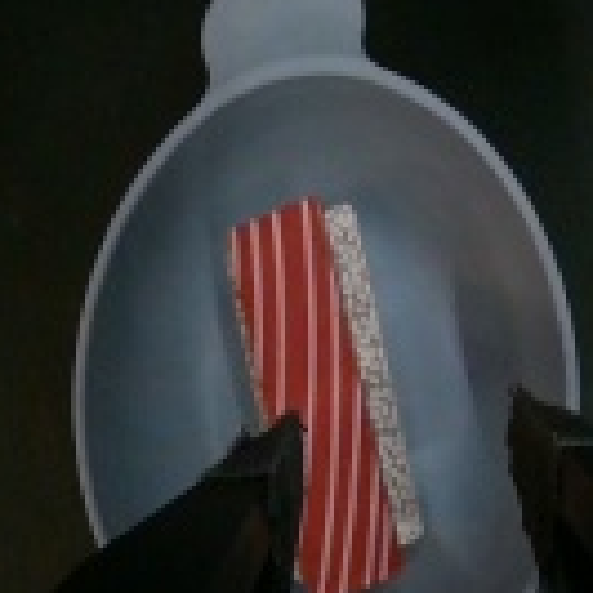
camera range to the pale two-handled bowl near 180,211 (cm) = 19.4
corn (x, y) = not in view
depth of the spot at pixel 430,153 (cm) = 17.8
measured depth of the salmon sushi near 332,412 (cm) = 17.9
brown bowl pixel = not in frame
